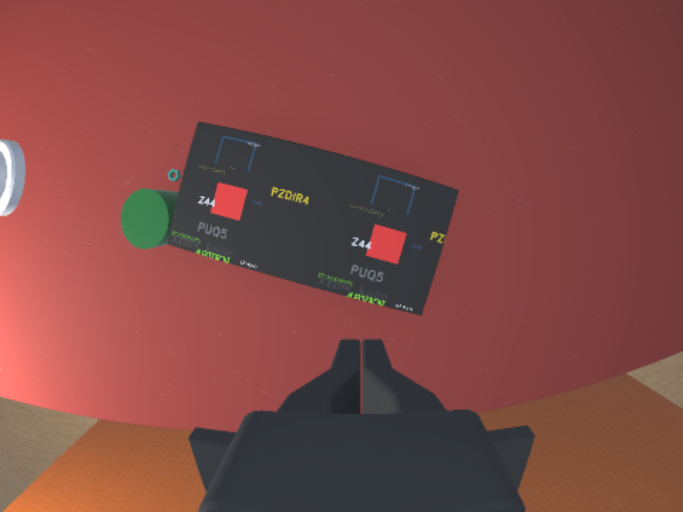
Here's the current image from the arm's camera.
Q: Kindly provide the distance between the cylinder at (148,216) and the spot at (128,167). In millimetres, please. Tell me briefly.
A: That's roughly 86 mm.
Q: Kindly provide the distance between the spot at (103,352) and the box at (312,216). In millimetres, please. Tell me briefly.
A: That's roughly 275 mm.
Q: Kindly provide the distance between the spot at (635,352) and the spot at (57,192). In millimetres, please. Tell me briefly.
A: That's roughly 659 mm.
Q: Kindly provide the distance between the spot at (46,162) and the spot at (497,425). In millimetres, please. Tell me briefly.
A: That's roughly 941 mm.
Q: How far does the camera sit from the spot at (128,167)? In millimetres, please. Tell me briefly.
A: 275 mm, roughly.
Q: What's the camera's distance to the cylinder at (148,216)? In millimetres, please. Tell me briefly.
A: The depth is 232 mm.
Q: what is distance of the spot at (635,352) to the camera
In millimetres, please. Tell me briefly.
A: Close to 292 mm.
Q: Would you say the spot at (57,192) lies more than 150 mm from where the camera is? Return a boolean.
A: True
